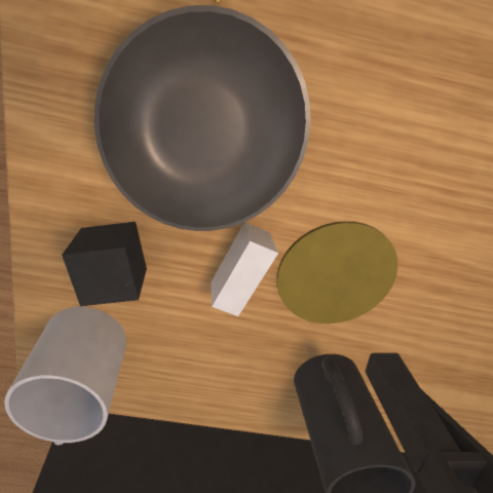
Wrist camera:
Q: From what the wrist cam shows, up or down to be dead-on the mug at x=335, y=437?
A: Down.
Q: From what the wrist cam shows, up or down to be dead-on the bowl at x=201, y=117?
A: Up.
Q: From what the wrist cam shows, up or down to be dead-on the point at x=435, y=10?
A: Up.
Q: is it lined up with the block at x=242, y=269 within 5 centimetres or not
(Y/N)
A: N.
Q: Exercise: find the lateral displacement from the fingertips to the cube at x=106, y=264. Give it in centimetres. Say it as you would aloud.
A: Left: six centimetres.
